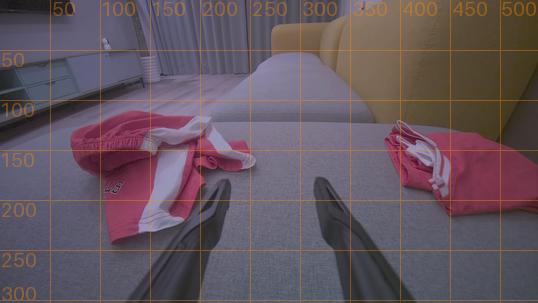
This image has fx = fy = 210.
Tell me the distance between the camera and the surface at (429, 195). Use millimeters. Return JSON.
{"value_mm": 236}
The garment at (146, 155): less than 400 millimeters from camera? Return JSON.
{"value": true}
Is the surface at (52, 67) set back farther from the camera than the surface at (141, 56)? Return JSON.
{"value": false}
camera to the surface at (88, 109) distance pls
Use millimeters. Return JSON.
{"value_mm": 2075}
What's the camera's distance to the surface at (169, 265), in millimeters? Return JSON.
{"value_mm": 61}
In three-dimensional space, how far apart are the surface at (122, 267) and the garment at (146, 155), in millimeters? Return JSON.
{"value_mm": 133}
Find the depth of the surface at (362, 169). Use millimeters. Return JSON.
{"value_mm": 280}
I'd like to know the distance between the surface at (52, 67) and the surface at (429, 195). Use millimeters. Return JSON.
{"value_mm": 2705}
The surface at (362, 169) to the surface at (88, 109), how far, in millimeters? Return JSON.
{"value_mm": 2753}
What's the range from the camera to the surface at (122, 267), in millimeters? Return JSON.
{"value_mm": 182}
